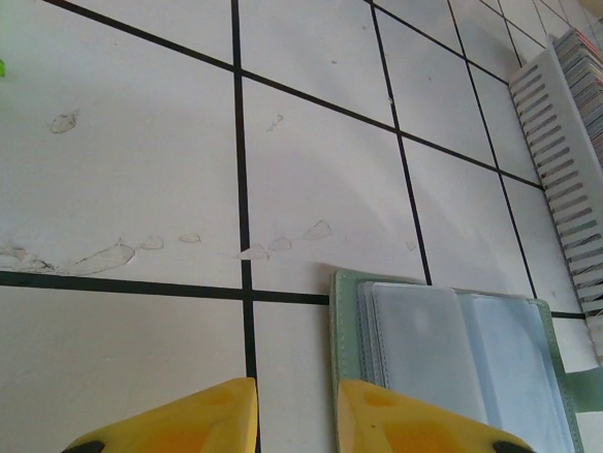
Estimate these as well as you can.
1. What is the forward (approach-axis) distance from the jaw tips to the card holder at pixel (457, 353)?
6.5 cm
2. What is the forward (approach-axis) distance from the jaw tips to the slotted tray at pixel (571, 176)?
21.7 cm
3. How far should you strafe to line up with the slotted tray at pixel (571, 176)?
right by 20.0 cm
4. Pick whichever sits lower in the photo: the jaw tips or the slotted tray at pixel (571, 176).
the jaw tips
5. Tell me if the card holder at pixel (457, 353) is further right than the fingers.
yes
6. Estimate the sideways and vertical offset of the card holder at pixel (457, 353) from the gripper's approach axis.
right by 6.9 cm; down by 4.2 cm
